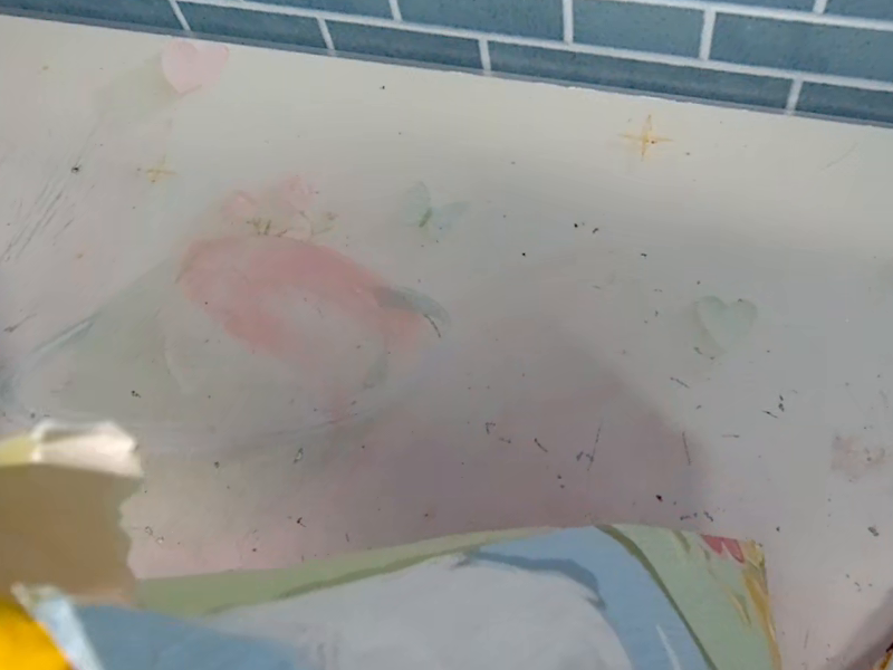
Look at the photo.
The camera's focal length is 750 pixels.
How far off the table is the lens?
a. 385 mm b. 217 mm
a
